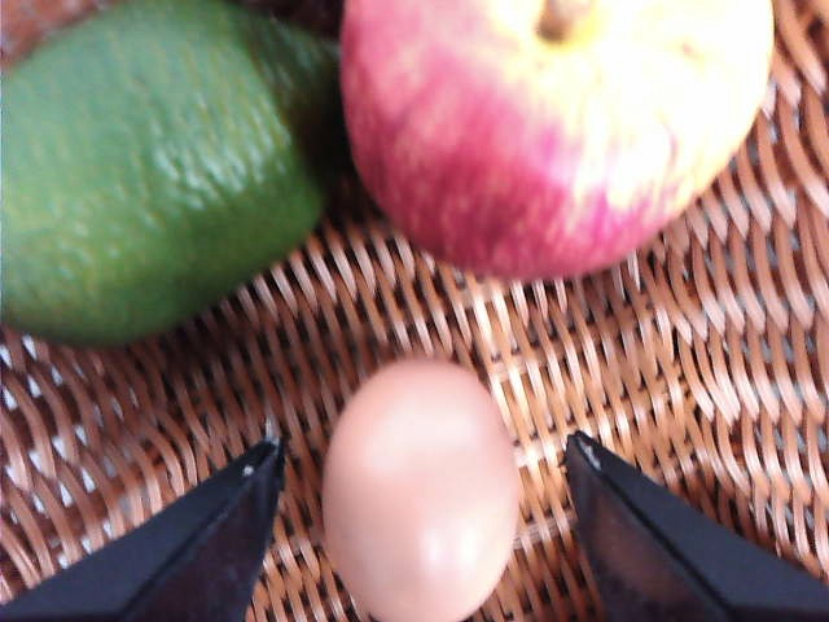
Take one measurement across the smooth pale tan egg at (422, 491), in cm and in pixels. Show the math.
Physical size ≈ 4.2 cm
Opposite edges: (323, 491), (518, 491)
Apparent size = 518 - 323 = 195 px
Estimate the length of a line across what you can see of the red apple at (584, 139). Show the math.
Physical size ≈ 6.2 cm
Opposite edges: (351, 139), (741, 139)
Apparent size = 741 - 351 = 390 px
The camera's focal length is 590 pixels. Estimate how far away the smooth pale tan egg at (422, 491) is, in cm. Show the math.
Distance from the camera = focal length * physical size / apparent size = 590 * 4.2 / 195 = 12.7 cm
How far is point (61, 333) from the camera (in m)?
0.110
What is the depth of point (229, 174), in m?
0.102
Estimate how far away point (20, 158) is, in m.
0.093
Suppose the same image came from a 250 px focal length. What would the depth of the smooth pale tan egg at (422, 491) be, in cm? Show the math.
Distance from the camera = focal length * physical size / apparent size = 250 * 4.2 / 195 = 5.4 cm
